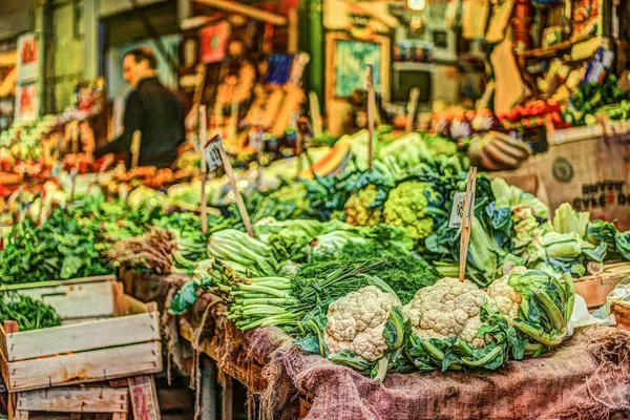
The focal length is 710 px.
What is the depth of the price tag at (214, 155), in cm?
395.4
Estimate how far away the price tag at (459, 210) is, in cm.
287.7
